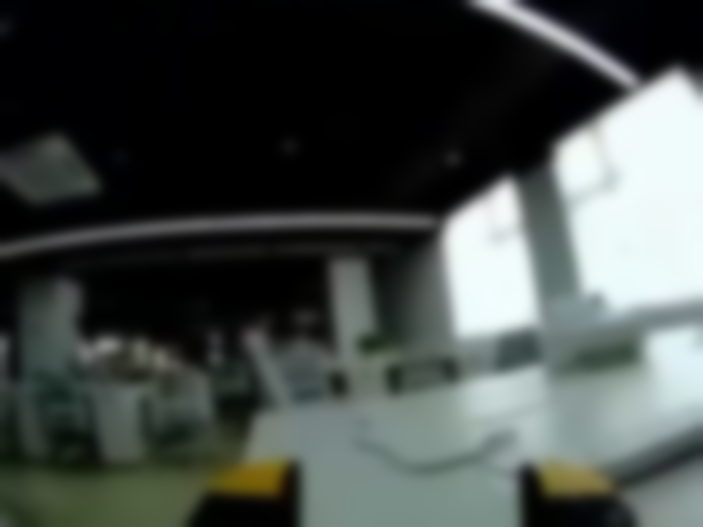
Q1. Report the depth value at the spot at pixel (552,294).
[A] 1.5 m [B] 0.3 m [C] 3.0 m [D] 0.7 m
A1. C

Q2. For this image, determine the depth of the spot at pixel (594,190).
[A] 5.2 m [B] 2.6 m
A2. B

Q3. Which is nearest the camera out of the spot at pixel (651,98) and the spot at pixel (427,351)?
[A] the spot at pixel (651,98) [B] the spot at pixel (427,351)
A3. A

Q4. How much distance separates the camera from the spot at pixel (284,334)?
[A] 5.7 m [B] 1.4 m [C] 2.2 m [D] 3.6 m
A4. A

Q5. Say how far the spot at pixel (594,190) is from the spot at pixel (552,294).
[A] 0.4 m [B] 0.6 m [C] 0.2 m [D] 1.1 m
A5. D

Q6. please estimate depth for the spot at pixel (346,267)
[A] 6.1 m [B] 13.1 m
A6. A

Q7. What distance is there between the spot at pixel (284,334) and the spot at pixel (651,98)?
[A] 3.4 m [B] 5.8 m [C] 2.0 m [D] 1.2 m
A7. B

